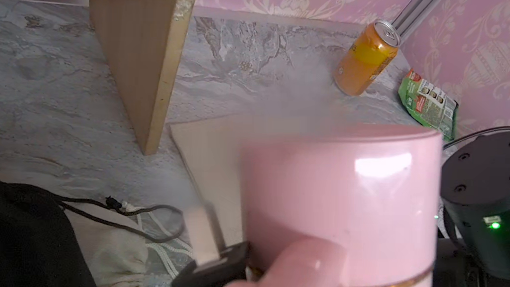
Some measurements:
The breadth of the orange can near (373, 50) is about 0.062 m.
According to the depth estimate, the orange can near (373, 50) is 0.525 m from the camera.
